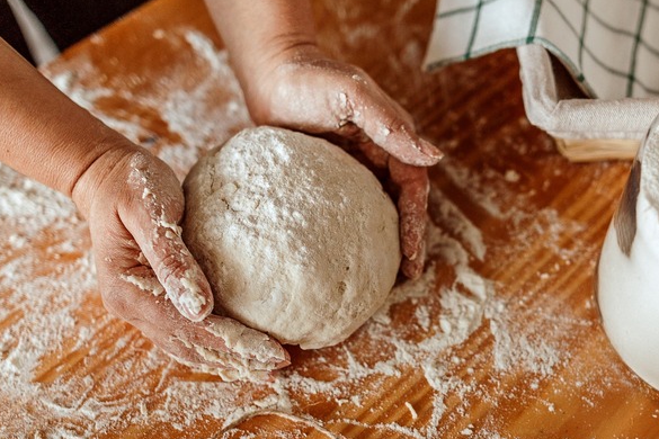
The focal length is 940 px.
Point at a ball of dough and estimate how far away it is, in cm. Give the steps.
Pixel: (292, 235)
Opposite edges: (211, 152), (371, 314)
Size in the image = √((371 − 211)² + (314 − 152)²) = 228 px
Actual size ≈ 13.5 cm
Depth = focal length × actual size / size in the image = 940 × 13.5 / 228 = 55.7 cm
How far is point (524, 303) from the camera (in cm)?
60.9
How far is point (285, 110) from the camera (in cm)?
62.2
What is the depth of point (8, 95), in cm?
55.2
